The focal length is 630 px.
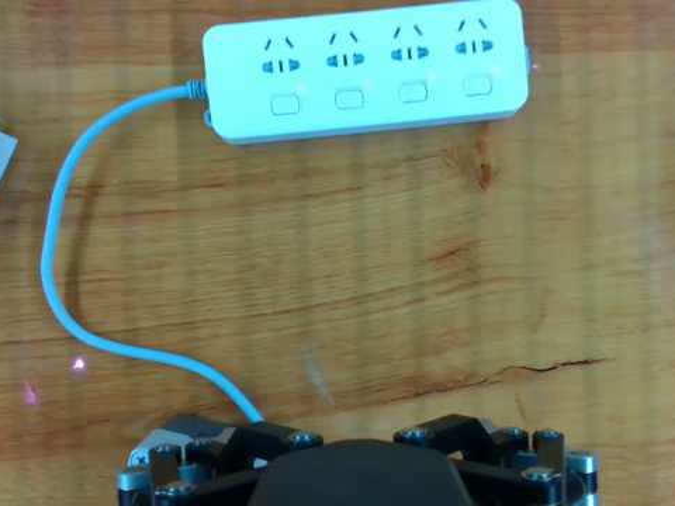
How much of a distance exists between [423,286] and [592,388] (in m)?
0.139

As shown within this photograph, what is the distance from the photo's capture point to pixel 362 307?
0.446 meters

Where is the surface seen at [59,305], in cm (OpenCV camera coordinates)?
(-18.6, 3.5, 43.5)

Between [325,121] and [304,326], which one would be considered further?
[304,326]

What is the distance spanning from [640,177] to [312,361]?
10.37 inches

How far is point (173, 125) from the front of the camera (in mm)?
447

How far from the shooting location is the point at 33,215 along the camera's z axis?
45.0cm

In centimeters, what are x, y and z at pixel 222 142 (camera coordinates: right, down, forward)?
(-8.0, -7.7, 44.7)

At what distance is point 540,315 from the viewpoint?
0.442m

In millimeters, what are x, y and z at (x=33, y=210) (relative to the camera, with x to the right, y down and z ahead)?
(-210, -30, 450)

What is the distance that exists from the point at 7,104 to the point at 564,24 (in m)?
0.389

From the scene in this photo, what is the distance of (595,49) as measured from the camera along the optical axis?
43.9 cm

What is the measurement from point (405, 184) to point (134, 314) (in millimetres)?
210

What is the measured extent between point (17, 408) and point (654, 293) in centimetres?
45.2

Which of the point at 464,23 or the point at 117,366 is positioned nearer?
the point at 464,23

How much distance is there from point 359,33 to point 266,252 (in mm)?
159

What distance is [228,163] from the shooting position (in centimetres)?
44.7

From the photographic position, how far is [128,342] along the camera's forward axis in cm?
44.9

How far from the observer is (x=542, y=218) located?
1.448 ft

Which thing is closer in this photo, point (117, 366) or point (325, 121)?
point (325, 121)

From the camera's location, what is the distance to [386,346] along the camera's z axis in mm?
446
